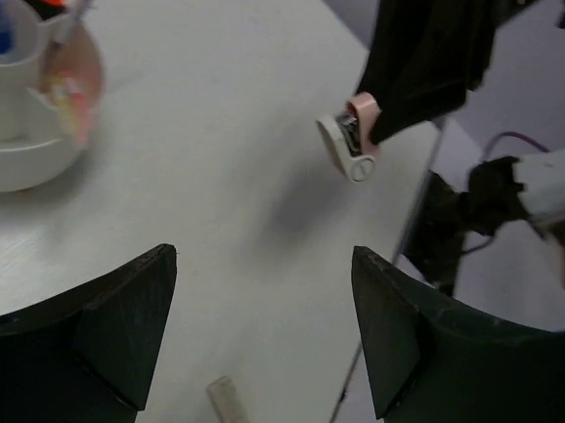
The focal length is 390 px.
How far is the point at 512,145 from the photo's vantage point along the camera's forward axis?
783 millimetres

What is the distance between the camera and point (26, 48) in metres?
0.238

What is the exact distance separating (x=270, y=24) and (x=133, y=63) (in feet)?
0.802

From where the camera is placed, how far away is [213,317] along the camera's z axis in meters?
0.369

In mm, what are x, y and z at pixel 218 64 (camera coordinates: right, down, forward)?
(-82, -187, 487)

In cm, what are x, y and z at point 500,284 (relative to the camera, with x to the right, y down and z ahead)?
(38.7, 13.0, 68.2)

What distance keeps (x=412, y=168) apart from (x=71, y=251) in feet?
1.727

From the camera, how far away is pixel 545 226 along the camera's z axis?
86.8 centimetres

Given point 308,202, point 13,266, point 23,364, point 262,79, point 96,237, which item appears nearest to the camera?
point 23,364

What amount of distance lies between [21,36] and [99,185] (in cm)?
14.3

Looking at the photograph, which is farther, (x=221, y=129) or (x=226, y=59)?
(x=226, y=59)

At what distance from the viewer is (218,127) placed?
452 millimetres

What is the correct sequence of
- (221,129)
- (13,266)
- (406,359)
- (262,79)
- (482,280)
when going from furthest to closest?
(482,280) → (262,79) → (221,129) → (13,266) → (406,359)

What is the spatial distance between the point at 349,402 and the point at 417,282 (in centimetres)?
36.9

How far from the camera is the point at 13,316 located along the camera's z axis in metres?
0.078

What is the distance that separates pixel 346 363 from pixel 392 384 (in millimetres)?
368

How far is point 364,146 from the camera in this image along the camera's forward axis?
29.1 centimetres

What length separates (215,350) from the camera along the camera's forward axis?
1.177 ft

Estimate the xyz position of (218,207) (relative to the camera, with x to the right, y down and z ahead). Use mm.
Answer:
(-69, -4, 415)

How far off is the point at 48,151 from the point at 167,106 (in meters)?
0.186

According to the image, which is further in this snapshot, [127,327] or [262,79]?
[262,79]

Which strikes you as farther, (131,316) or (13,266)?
(13,266)

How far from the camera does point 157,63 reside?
0.435 meters
